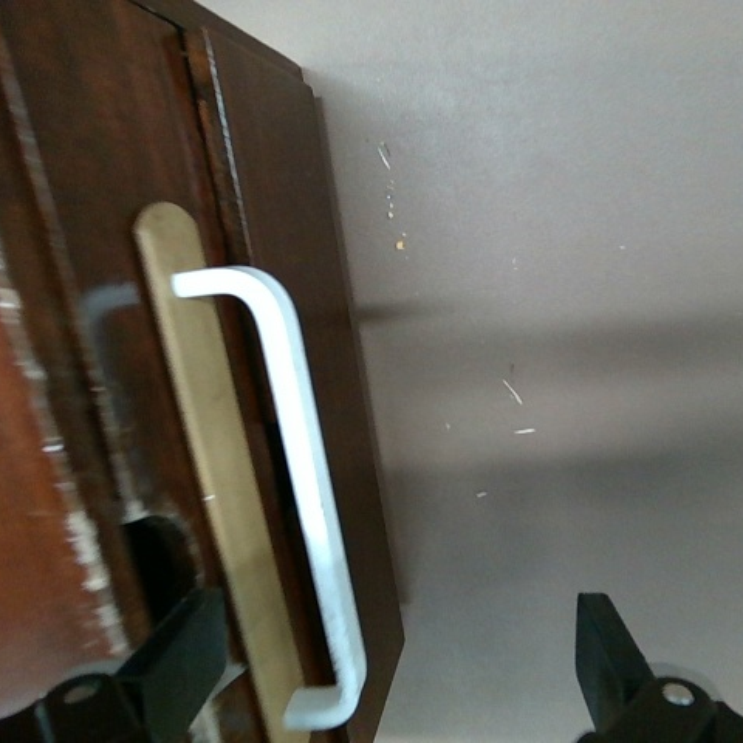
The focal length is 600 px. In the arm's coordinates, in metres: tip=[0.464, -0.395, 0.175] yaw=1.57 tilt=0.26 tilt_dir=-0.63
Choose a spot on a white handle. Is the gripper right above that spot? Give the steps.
White handle: pixel (319, 708)
Where the gripper would land: (472, 390)
Error right in the image ≈ -0.036 m
Error up in the image ≈ -0.064 m
Image right, in the arm's axes = (cos(yaw), sin(yaw)) = (cos(1.57), sin(1.57)) = (0.001, 1.000)
Image up, in the arm's axes = (-sin(yaw), cos(yaw)) = (-1.000, 0.001)
Move = error right × image right + error up × image up = -0.036 × (0.001, 1.000) + (-0.064) × (-1.000, 0.001) = (0.064, -0.036) m
Goal = tip + move = (0.464, -0.395) + (0.064, -0.036) = (0.528, -0.431) m
Length of the move = √(0.064² + (-0.036)²) = 0.073 m
Lined up (within 0.02 m)? 0.073 ≥ 0.02, so no
